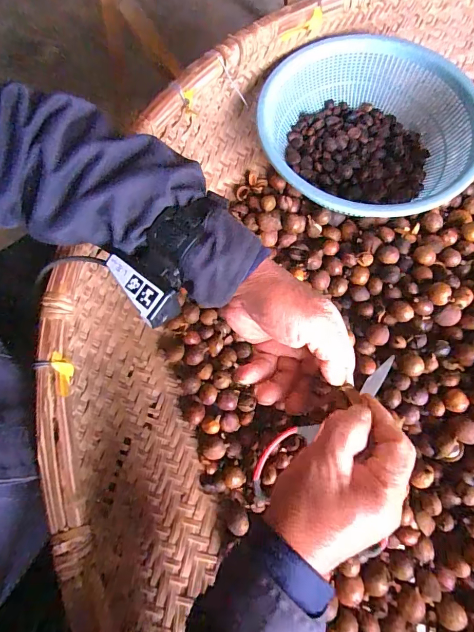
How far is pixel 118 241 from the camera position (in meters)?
0.309

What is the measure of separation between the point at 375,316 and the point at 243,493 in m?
0.254

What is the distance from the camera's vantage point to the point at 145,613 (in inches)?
14.02

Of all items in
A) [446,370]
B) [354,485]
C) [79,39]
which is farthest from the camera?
[79,39]

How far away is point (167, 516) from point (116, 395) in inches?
5.02

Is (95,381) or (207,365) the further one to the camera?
(207,365)

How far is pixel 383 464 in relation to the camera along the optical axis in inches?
10.64

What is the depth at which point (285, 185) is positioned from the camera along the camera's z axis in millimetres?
530

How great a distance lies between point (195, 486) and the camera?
0.444 m

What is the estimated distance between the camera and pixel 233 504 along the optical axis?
1.488 feet

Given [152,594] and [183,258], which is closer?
[183,258]

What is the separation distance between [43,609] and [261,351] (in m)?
0.310

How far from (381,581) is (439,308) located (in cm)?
28.1

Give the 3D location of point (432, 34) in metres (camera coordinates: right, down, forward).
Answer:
(0.300, -0.434, 0.526)

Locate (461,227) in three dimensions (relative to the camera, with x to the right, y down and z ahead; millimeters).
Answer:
(296, -120, 487)

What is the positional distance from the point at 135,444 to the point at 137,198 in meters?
0.255

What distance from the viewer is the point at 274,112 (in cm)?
48.1

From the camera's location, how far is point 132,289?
1.000ft

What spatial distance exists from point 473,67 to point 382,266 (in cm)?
38.9

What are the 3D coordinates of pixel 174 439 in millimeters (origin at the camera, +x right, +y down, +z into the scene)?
(-69, 131, 453)

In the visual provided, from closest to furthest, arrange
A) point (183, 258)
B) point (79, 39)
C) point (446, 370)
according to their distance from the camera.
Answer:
point (183, 258) → point (446, 370) → point (79, 39)

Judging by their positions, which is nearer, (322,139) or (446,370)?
(446,370)

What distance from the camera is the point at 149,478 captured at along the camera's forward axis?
1.371 ft
